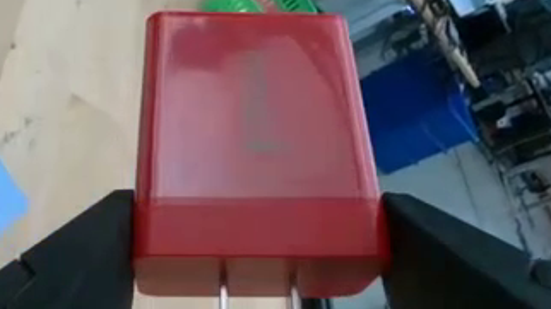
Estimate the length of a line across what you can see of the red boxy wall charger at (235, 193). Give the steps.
Actual span: about 4.4 cm
Endpoints: (136, 193), (380, 193)
Span in pixels = 380 - 136 = 244 px
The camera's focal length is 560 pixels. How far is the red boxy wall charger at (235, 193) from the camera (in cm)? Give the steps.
Distance from the camera = focal length * actual span / span in pixels = 560 * 4.4 / 244 = 10.1 cm
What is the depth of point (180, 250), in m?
0.092
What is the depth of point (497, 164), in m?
4.755
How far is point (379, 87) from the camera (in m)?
3.381
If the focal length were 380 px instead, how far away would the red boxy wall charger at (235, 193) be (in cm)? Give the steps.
Distance from the camera = focal length * actual span / span in pixels = 380 * 4.4 / 244 = 6.9 cm
